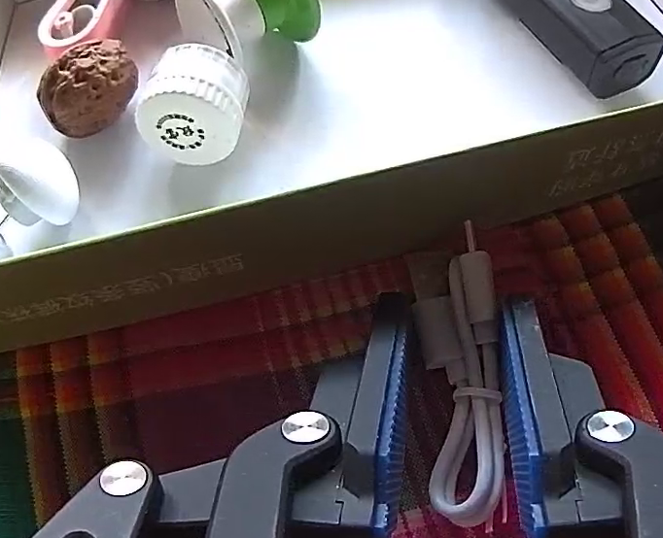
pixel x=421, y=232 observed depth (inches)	5
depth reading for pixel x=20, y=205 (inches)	5
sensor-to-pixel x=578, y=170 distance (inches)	5
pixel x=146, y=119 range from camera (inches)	5
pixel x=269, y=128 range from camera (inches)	6
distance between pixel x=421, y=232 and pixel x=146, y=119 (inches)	3
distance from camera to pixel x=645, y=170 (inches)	5
